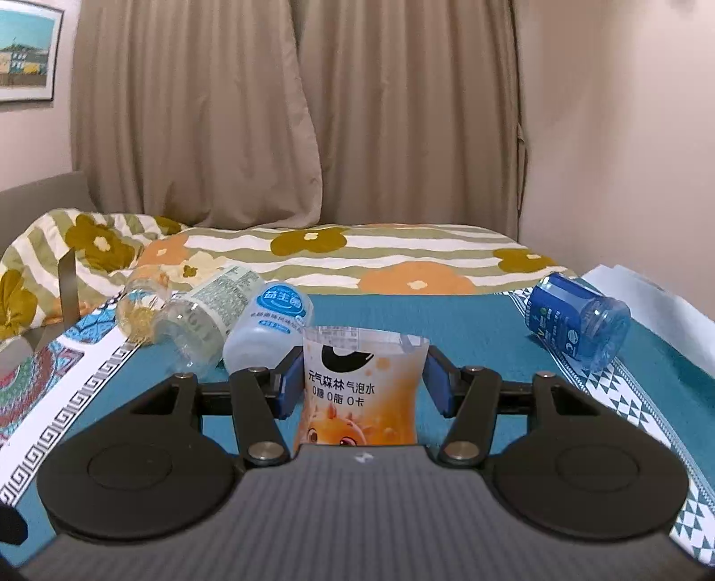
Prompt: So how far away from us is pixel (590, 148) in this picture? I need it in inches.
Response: about 33.2 in

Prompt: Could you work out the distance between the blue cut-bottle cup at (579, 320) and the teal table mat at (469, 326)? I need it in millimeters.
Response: about 113 mm

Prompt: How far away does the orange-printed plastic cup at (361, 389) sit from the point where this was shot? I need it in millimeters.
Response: about 109 mm

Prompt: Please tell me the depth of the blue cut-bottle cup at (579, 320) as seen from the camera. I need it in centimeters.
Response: about 22.2 cm

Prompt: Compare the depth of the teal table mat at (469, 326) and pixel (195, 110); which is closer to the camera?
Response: the teal table mat at (469, 326)

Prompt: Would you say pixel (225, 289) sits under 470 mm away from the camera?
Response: yep

